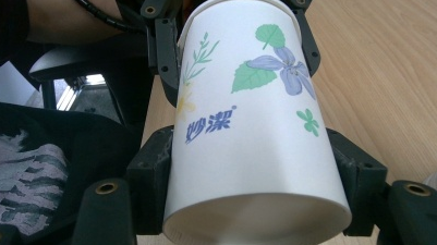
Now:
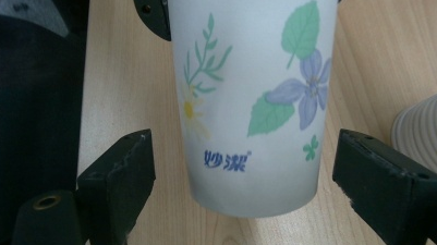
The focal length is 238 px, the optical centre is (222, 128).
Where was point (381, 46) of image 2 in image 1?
[392, 121]
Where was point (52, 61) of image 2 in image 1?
[114, 143]
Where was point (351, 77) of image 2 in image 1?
[367, 149]
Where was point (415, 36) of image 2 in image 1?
[423, 112]
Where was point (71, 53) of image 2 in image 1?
[129, 138]
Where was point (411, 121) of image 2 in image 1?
[434, 185]
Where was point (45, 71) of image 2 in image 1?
[108, 151]
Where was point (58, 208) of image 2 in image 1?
on the gripper
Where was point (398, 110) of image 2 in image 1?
[421, 177]
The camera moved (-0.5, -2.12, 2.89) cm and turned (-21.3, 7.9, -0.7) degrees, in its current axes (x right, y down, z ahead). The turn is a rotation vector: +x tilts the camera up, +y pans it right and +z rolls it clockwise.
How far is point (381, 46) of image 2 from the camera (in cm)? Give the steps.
Match in image 1: (392, 121)
Lens distortion: small
With the camera's turn undone = (392, 121) rotated by (21.3, -7.9, 0.7) degrees = (358, 34)
Disparity in x = 358 - 381 = -23 px
Pixels from centre = 358 - 222 = 136 px
Depth = (focal length · move right - pixels from centre · move ahead) / disparity = (238 · (-0.5) - 136 · 2.89) / (-23) = (-119 - 393.04) / (-23) = -512.04 / (-23) = 22.3 cm
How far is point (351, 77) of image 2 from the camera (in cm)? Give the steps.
Match in image 1: (367, 149)
Lens distortion: small
With the camera's turn undone = (367, 149) rotated by (21.3, -7.9, 0.7) degrees = (329, 62)
Disparity in x = 329 - 351 = -22 px
Pixels from centre = 329 - 222 = 107 px
Depth = (focal length · move right - pixels from centre · move ahead) / disparity = (238 · (-0.5) - 107 · 2.89) / (-22) = (-119 - 309.23) / (-22) = -428.23 / (-22) = 19.5 cm
